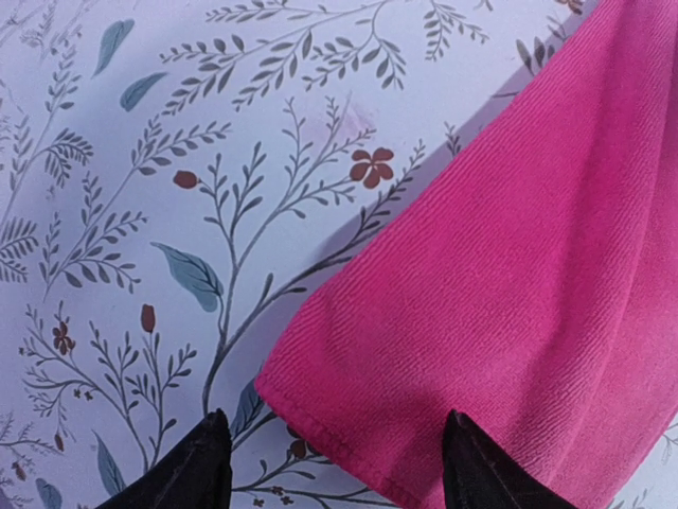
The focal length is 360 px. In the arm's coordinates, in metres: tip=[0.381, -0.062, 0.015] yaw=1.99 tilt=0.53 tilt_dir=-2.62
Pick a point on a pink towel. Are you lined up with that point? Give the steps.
Pink towel: at (514, 302)
Where the gripper would land: (337, 430)
Offset right in the image ≈ 0.053 m
Offset up in the image ≈ 0.037 m
Image right, in the arm's axes = (cos(yaw), sin(yaw)) = (cos(1.99), sin(1.99)) = (-0.407, 0.913)
Image up, in the arm's axes = (-sin(yaw), cos(yaw)) = (-0.913, -0.407)
Move = offset right × image right + offset up × image up = 0.053 × (-0.407, 0.913) + 0.037 × (-0.913, -0.407) = (-0.055, 0.033) m
New position = tip + move = (0.381, -0.062) + (-0.055, 0.033) = (0.326, -0.029) m
Distance to move = √((-0.055)² + 0.033²) = 0.064 m
Lined up (within 0.02 m)? 0.064 ≥ 0.02, so no
